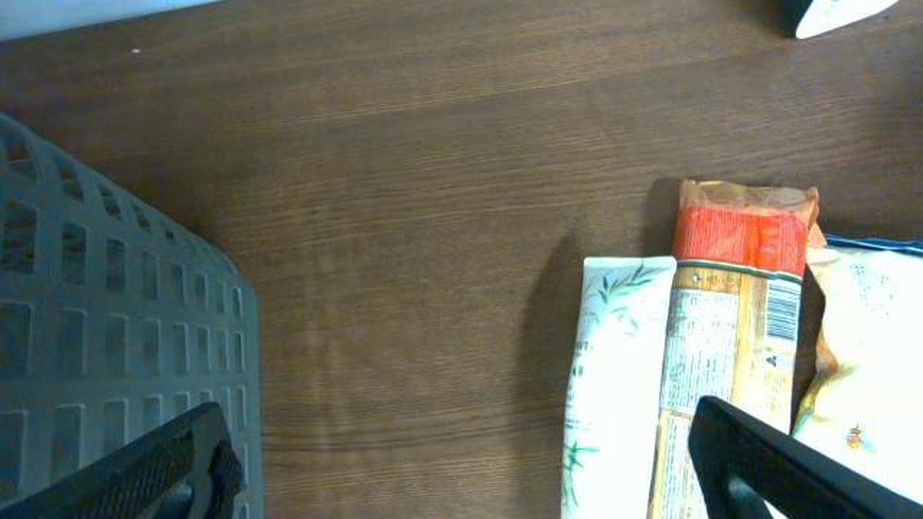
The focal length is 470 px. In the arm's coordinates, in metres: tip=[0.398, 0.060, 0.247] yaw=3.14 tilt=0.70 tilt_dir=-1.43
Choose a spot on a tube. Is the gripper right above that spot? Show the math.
Tube: pixel (613, 388)
Going straight down, the gripper lands at: (502, 388)
Gap right in the image: about 0.072 m
Gap up in the image: about 0.002 m
Image right, in the arm's axes = (cos(yaw), sin(yaw)) = (cos(3.14), sin(3.14)) = (-1.000, 0.002)
Image up, in the arm's axes = (-sin(yaw), cos(yaw)) = (-0.002, -1.000)
Move = gap right * image right + gap up * image up = 0.072 * (-1.000, 0.002) + 0.002 * (-0.002, -1.000) = (-0.072, -0.002) m
Goal = tip + move = (0.398, 0.060) + (-0.072, -0.002) = (0.326, 0.058) m
Distance to move = sqrt((-0.072)^2 + (-0.002)^2) = 0.072 m
Lined up (within 0.02 m)? 0.072 >= 0.02, so no
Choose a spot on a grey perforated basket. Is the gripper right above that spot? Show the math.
Grey perforated basket: pixel (130, 300)
Going straight down, the gripper lands at: (502, 388)
Gap right in the image: about -0.167 m
Gap up in the image: about 0.043 m
Image right, in the arm's axes = (cos(yaw), sin(yaw)) = (cos(3.14), sin(3.14)) = (-1.000, 0.002)
Image up, in the arm's axes = (-sin(yaw), cos(yaw)) = (-0.002, -1.000)
Move = gap right * image right + gap up * image up = -0.167 * (-1.000, 0.002) + 0.043 * (-0.002, -1.000) = (0.167, -0.043) m
Goal = tip + move = (0.398, 0.060) + (0.167, -0.043) = (0.565, 0.017) m
Distance to move = sqrt(0.167^2 + (-0.043)^2) = 0.172 m
Lined up (within 0.02 m)? 0.172 >= 0.02, so no
